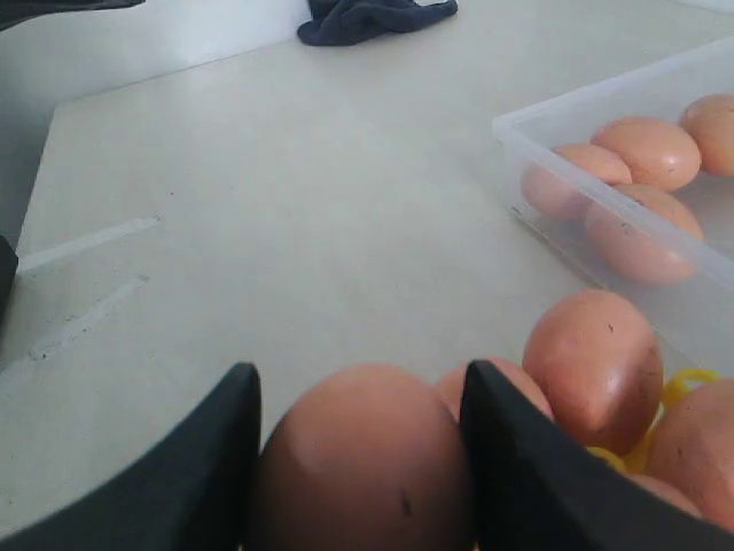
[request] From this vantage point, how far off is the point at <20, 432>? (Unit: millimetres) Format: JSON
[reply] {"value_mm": 276}
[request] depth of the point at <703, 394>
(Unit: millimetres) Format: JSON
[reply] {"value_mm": 154}
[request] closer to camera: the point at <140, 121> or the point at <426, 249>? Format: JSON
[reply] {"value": "point at <426, 249>"}
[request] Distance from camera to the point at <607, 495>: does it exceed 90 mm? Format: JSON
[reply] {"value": false}
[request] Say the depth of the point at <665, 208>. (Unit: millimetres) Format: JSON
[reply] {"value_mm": 256}
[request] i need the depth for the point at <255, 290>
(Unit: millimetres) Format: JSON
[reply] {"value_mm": 338}
